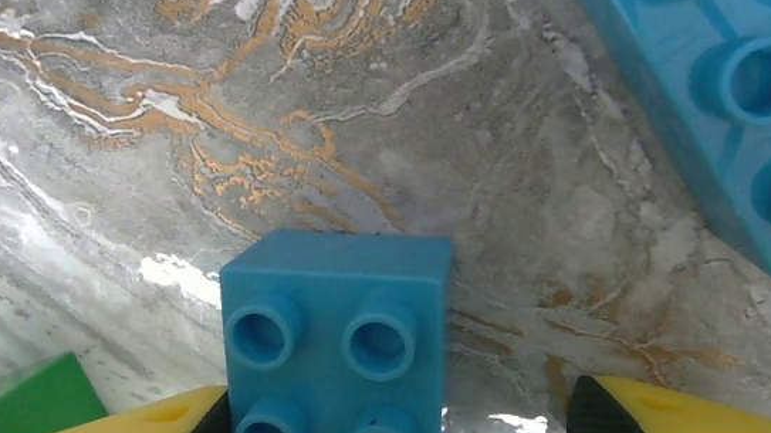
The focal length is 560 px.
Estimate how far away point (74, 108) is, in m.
0.096
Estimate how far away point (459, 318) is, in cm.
9.4
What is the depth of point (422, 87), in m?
0.086
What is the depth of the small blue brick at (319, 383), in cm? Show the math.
Physical size ≈ 3.2 cm
Edge pixels: (229, 383), (442, 383)
Apparent size = 442 - 229 = 213 px
Distance from the camera = focal length * physical size / apparent size = 560 * 3.2 / 213 = 8.4 cm
